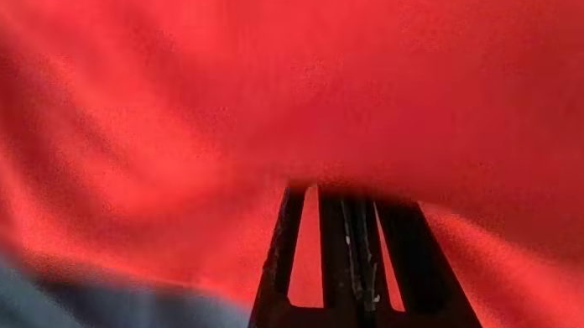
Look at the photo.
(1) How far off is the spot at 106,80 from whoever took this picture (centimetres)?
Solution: 12.6 cm
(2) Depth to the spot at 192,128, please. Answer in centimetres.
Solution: 12.8 cm
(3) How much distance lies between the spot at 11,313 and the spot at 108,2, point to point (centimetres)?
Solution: 15.4 cm
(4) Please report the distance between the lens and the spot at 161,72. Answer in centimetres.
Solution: 12.2 cm
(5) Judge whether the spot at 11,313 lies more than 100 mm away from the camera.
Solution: yes
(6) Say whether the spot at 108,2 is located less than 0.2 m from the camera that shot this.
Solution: yes
